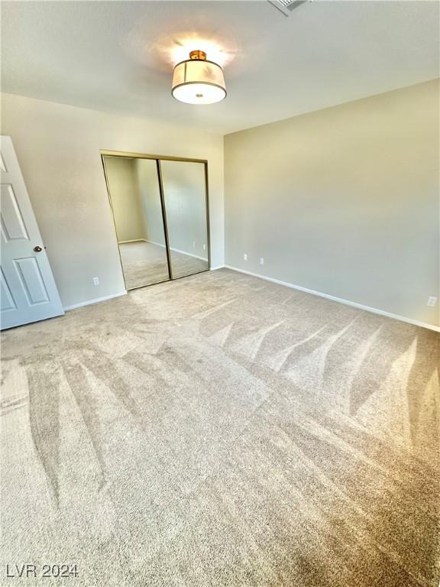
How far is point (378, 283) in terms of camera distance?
2.88 m

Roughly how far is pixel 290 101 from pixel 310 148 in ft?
2.26

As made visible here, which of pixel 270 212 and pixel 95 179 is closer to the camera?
pixel 95 179

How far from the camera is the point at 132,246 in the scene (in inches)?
149

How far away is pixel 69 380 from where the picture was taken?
6.37ft

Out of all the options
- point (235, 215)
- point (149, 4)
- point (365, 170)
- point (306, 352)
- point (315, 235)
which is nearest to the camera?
point (149, 4)

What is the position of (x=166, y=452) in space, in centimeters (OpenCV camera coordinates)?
(-33, 98, 140)

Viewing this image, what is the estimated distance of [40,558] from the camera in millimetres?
989

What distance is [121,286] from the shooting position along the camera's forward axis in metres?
3.56

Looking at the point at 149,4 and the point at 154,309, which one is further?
the point at 154,309

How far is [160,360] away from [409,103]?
3521 millimetres

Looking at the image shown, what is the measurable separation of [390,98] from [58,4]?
290 centimetres

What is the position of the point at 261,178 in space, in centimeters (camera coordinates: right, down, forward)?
(69, -190, 375)

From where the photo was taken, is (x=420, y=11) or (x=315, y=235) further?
(x=315, y=235)

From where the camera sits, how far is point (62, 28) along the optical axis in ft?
4.62

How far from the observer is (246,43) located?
5.10ft

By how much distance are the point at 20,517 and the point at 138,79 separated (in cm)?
316

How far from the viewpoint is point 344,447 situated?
1.42 meters

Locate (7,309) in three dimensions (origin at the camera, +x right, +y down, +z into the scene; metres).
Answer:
(-2.45, 0.19, 2.62)

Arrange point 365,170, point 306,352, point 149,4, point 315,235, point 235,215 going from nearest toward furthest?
point 149,4
point 306,352
point 365,170
point 315,235
point 235,215

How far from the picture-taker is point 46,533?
3.48ft

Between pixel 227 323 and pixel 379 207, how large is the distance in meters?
2.26

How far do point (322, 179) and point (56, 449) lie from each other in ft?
12.6
